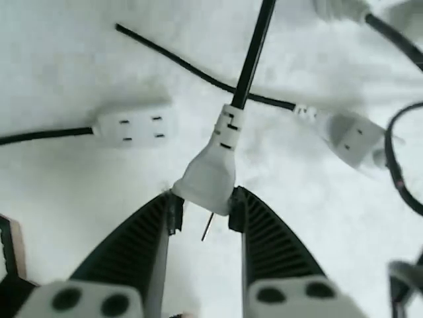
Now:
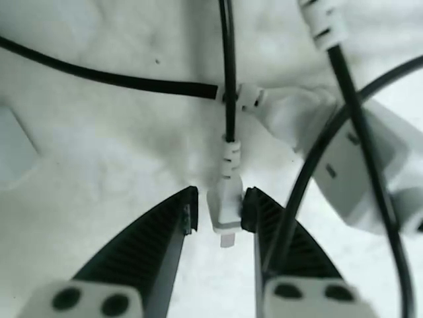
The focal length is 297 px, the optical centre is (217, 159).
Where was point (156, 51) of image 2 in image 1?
[268, 82]
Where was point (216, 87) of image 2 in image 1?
[297, 105]
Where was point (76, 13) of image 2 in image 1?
[231, 57]
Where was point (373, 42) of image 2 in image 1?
[380, 93]
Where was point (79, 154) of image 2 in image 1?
[202, 137]
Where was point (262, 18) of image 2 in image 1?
[327, 73]
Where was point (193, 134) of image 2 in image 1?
[276, 132]
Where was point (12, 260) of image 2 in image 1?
[120, 213]
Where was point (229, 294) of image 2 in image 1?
hidden
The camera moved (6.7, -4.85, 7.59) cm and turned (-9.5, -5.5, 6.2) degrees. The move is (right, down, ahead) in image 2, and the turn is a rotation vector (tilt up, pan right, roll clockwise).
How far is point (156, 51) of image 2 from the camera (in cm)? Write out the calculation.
In image 1: (268, 82)
Lens distortion: small
Corrected for the turn = (268, 82) rotated by (9.5, 5.5, -6.2) degrees = (290, 17)
Parallax in x = 290 - 156 = 134 px
Pixels from centre = 290 - 217 = 73 px
Depth = (focal length · move right - pixels from centre · move ahead) / parallax = (297 · 6.7 - 73 · 7.59) / 134 = (1989.9 - 554.07) / 134 = 1435.83 / 134 = 10.7 cm
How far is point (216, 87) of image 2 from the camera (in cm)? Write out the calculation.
In image 1: (297, 105)
Lens distortion: small
Corrected for the turn = (297, 105) rotated by (9.5, 5.5, -6.2) degrees = (324, 39)
Parallax in x = 324 - 216 = 108 px
Pixels from centre = 324 - 217 = 107 px
Depth = (focal length · move right - pixels from centre · move ahead) / parallax = (297 · 6.7 - 107 · 7.59) / 108 = (1989.9 - 812.13) / 108 = 1177.77 / 108 = 10.9 cm
